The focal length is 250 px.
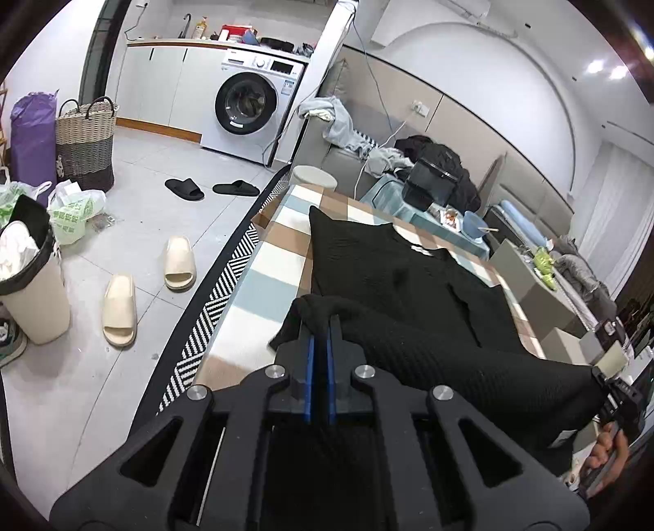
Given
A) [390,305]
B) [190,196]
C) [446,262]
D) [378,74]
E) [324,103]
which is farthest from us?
[378,74]

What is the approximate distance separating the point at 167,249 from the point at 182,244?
6.9 cm

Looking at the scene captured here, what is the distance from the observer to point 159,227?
1.015 meters

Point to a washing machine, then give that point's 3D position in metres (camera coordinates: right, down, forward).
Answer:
[254, 106], at (-0.519, -1.236, 1.709)

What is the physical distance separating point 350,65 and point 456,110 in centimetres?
132.5

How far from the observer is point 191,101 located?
171.4 cm

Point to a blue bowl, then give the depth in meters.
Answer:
[476, 223], 1.299 meters

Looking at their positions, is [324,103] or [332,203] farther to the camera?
[324,103]

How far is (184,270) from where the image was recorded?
0.846 meters

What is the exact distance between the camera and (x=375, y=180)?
1.725m

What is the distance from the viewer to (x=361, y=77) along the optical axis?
2.057 m

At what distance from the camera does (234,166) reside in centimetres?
181.0

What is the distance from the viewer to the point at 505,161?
8.198ft

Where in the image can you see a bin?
(29, 282)

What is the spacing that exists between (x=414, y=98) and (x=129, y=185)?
2754mm

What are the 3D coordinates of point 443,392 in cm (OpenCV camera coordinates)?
(3.9, 4.2, 6.5)

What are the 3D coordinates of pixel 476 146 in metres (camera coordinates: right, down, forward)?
(1.963, -1.435, 2.479)

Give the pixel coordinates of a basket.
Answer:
(86, 143)

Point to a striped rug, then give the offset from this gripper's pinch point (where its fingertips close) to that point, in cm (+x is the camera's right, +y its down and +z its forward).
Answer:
[213, 311], offset (-36.9, 13.8, 69.0)

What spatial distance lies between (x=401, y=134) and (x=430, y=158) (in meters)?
0.641

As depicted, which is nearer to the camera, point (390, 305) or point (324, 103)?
point (390, 305)

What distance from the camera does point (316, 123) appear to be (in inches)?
61.21

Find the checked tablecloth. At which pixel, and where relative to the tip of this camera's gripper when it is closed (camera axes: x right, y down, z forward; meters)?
(270, 278), offset (-0.061, -0.014, 0.184)
